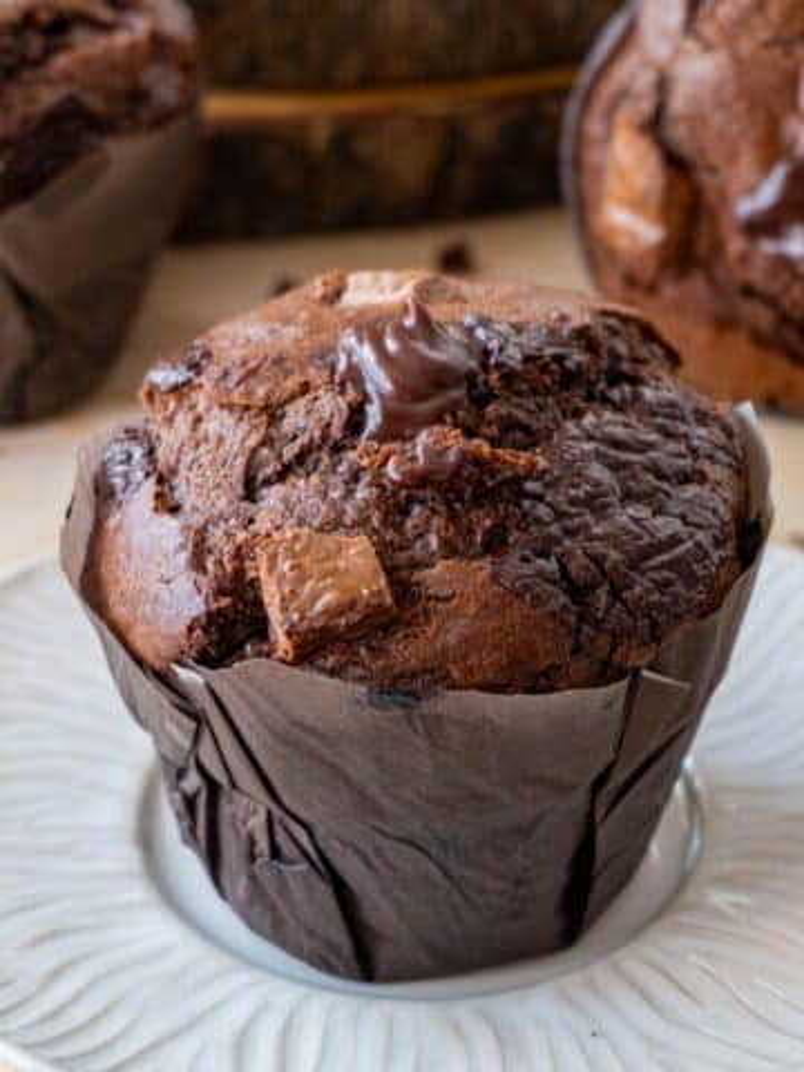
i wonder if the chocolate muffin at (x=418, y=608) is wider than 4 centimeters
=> Yes.
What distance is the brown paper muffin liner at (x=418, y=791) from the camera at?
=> 31.3 centimeters.
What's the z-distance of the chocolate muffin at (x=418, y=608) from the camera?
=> 30.8 centimeters.
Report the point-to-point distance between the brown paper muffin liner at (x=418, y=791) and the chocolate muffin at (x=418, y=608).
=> 2.2 centimeters.
